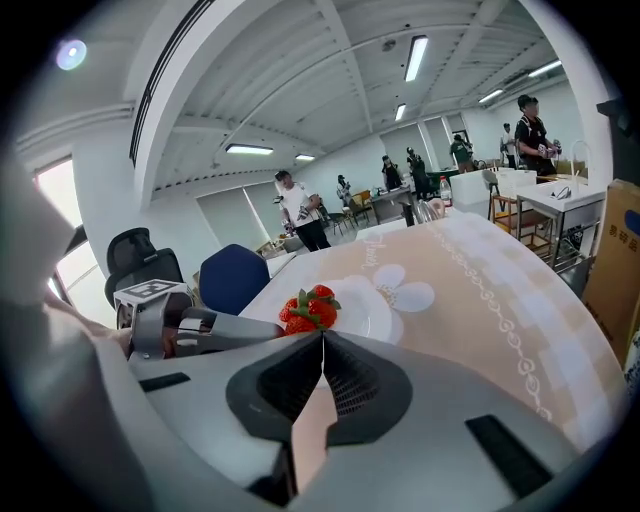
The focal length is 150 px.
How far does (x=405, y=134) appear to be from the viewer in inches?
139.97

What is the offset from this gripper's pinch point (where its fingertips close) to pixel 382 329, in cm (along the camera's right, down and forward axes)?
(8.2, 3.8, 6.5)

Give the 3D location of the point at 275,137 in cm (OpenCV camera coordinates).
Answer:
(-104.7, -264.8, 276.1)

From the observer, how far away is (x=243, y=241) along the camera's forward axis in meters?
3.90

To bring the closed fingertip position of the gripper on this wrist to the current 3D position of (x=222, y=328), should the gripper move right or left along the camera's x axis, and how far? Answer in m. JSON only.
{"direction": "left", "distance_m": 0.084}

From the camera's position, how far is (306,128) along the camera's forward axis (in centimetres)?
298.8

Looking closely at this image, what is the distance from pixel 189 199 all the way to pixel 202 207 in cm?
36.2

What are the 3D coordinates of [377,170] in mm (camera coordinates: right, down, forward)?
(1756, -2768, 4307)

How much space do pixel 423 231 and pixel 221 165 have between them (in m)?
4.17

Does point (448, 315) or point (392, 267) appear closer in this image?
point (448, 315)

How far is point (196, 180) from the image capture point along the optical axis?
2.76 meters

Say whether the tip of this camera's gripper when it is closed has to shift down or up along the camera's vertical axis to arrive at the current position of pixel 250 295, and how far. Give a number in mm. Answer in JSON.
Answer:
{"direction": "down", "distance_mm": 182}

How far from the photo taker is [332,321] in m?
0.14

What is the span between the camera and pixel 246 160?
3.25 metres

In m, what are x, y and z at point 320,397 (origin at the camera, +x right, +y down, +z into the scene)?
(-0.002, 0.153, 0.128)

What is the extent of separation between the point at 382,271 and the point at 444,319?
0.486 ft

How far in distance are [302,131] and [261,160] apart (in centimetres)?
141.2

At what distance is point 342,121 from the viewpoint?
3133 millimetres

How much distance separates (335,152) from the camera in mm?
4461

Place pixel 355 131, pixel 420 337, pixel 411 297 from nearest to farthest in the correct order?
pixel 420 337 < pixel 411 297 < pixel 355 131

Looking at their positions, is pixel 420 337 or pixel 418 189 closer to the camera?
pixel 420 337

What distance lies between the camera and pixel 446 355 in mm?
110

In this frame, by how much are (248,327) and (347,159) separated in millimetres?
5476

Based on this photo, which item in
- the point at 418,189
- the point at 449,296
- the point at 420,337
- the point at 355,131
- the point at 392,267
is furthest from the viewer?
the point at 355,131

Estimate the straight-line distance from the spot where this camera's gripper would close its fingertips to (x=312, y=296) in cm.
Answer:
4.9

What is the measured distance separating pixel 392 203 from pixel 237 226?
3.88 meters

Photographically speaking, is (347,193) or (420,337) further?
(347,193)
